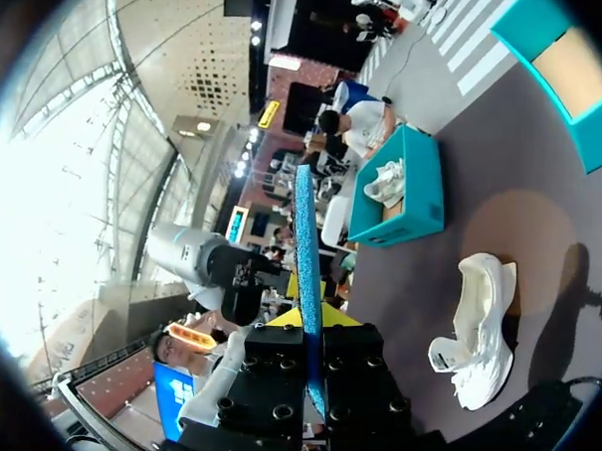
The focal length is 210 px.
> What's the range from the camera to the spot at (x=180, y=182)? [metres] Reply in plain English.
Depth: 6.07 metres.
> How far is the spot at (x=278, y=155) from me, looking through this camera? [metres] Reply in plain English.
I'd estimate 6.62 metres.
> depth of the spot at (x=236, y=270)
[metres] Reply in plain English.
The camera is 0.28 metres from the spot at (x=236, y=270).
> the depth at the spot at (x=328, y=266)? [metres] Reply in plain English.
2.80 metres.
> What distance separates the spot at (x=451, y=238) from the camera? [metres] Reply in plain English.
Estimated at 0.42 metres.
